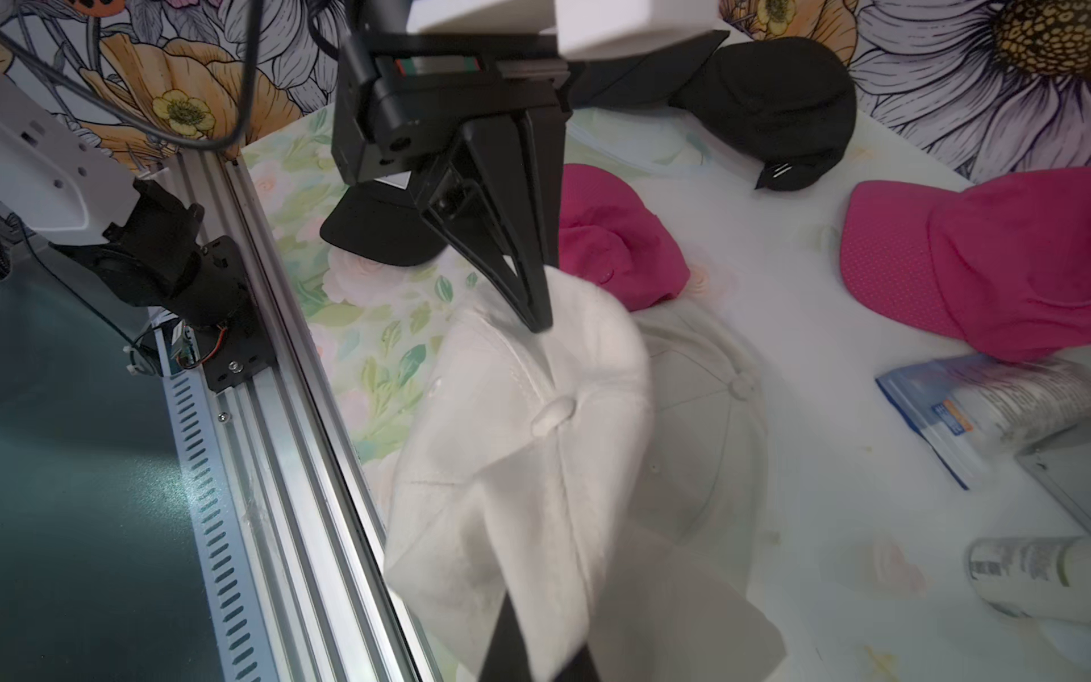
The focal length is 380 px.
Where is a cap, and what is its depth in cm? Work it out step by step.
Location: (770, 93)
Edges: (720, 48), (838, 161)
Apparent size = sqrt((838 - 720)^2 + (161 - 48)^2) = 163 px
Real size: about 17.3 cm
Depth = focal length * real size / apparent size = 380 * 17.3 / 163 = 40.3 cm
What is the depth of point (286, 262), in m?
0.458
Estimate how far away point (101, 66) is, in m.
0.466
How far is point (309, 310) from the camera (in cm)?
43.0
